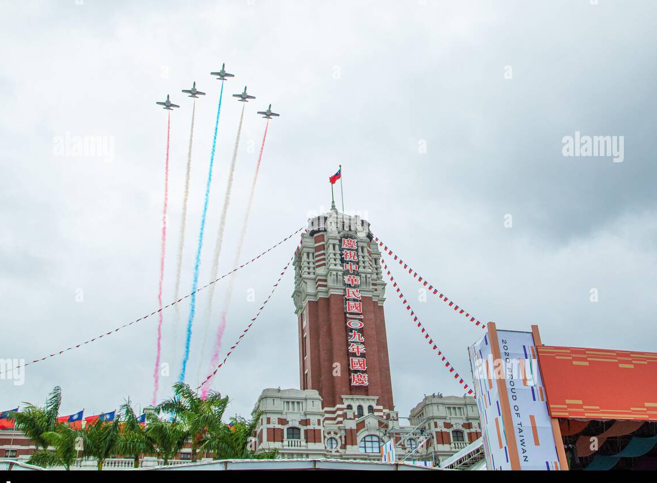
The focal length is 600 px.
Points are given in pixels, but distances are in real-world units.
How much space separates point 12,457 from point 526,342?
60805 millimetres

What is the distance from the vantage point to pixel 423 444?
216ft

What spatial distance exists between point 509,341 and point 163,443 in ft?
65.2

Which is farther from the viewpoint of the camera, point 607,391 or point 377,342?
point 377,342

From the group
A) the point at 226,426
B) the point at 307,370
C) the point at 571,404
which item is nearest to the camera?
the point at 571,404

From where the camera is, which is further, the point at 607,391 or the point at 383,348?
the point at 383,348

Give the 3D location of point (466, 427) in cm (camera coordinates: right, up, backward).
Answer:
(1542, -2081, -6667)

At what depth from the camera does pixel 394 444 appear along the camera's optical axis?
216 ft

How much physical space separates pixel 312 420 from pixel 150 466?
18.4 meters

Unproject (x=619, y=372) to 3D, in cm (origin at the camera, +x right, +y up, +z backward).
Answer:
(1560, -703, -3185)

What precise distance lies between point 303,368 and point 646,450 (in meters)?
48.4

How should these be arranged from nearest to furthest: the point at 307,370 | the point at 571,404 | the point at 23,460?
the point at 571,404 → the point at 23,460 → the point at 307,370

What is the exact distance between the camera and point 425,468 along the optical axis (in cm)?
1642

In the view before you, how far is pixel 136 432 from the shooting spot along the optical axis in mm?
33887

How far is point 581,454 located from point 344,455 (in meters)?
31.4

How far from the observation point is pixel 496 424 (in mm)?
29497

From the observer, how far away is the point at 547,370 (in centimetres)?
3044

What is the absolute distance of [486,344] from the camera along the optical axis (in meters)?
31.1

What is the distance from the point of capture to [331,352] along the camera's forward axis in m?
73.5

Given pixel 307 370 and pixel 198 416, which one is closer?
pixel 198 416

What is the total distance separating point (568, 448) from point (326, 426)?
115 ft

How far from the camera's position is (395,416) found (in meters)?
69.5

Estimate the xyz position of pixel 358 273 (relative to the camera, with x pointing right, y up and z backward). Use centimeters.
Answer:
(392, -425, -7891)
